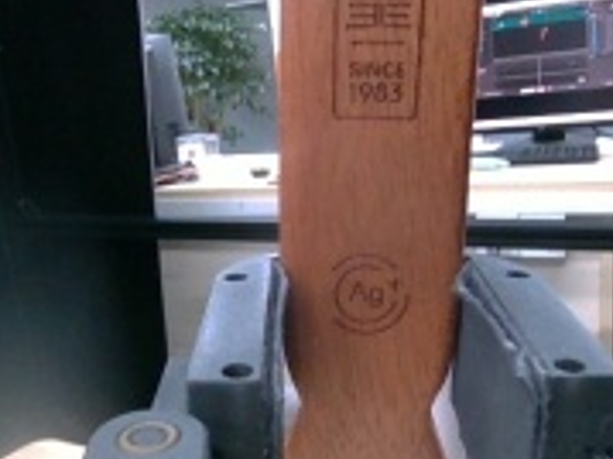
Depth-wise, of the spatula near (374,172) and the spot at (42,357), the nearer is the spatula near (374,172).
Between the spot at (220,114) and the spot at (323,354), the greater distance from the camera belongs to the spot at (220,114).
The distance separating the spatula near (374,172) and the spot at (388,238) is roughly 0.9cm.
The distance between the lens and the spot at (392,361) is 10.1cm.
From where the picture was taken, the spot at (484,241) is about 125.6cm away.
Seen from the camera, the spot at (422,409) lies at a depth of 10.2cm.
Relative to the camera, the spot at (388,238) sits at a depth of 9.7cm.
